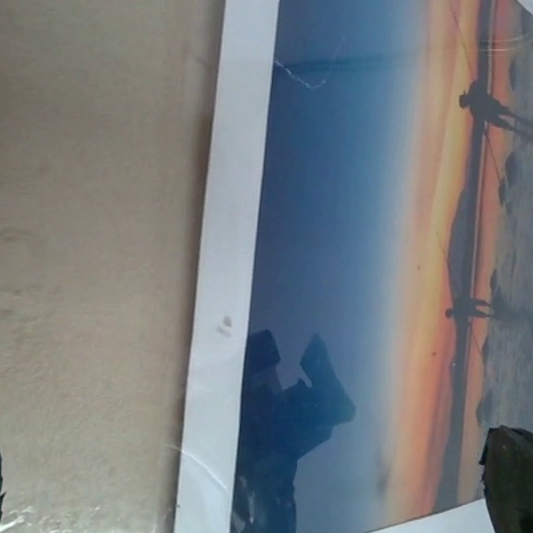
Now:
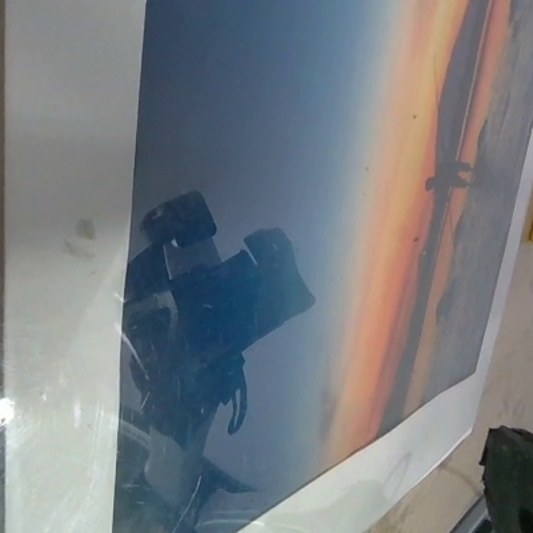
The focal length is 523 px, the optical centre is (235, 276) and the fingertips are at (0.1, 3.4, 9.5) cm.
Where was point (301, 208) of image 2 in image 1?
[345, 326]
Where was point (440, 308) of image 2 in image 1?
[479, 412]
